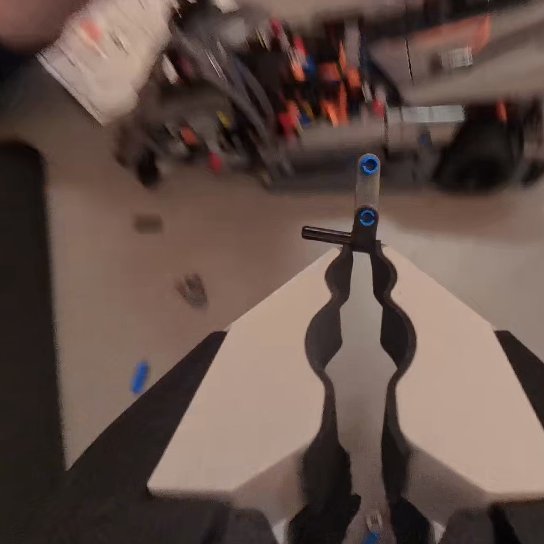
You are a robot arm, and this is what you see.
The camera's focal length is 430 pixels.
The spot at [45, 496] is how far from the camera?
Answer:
around 231 millimetres
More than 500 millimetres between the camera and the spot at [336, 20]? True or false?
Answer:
false
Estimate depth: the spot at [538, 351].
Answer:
around 208 millimetres
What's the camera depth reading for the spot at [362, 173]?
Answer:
around 134 millimetres
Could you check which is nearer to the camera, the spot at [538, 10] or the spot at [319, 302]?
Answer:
the spot at [319, 302]
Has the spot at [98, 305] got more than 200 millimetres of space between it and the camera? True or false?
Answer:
true
